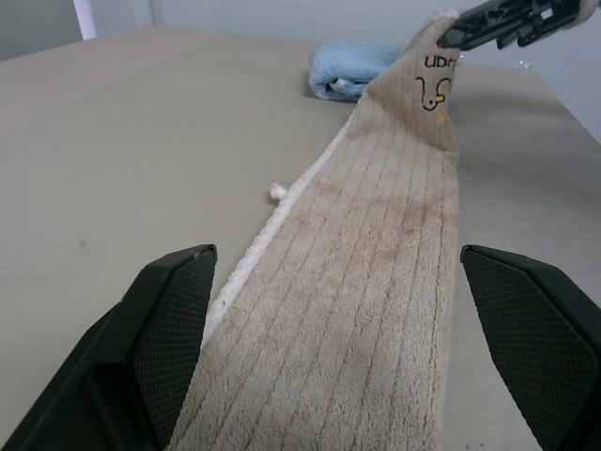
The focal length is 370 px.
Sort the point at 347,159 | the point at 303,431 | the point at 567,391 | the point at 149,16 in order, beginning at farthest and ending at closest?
the point at 149,16, the point at 347,159, the point at 303,431, the point at 567,391

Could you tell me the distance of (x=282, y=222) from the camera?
0.782 feet

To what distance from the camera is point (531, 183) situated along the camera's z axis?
0.307m

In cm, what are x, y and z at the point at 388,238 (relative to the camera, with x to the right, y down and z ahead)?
(5.2, 0.5, 22.9)

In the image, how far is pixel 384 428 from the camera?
0.139 meters

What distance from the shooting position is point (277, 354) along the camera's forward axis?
16.1 centimetres

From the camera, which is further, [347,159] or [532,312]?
[347,159]

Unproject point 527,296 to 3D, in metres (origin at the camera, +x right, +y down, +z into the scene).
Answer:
(0.045, 0.013, 0.075)

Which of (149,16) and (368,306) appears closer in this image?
(368,306)

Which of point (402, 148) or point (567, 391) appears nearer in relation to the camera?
point (567, 391)

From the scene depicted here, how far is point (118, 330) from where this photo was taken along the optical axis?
2.45 inches

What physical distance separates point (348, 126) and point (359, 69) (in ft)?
0.304

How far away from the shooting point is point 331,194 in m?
0.268

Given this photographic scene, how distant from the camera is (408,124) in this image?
1.176 feet

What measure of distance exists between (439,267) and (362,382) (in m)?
0.087

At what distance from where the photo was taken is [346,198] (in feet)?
0.865

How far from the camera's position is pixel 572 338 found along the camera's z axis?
62mm

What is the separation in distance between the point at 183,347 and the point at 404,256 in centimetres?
16.3

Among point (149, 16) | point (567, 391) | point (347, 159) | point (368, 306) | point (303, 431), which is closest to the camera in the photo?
point (567, 391)

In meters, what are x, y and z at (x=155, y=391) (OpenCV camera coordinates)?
(-0.026, 0.028, 0.065)

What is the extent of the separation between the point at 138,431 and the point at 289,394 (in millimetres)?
92

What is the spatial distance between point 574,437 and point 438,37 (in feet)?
1.107

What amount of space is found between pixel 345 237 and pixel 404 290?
5.1 centimetres
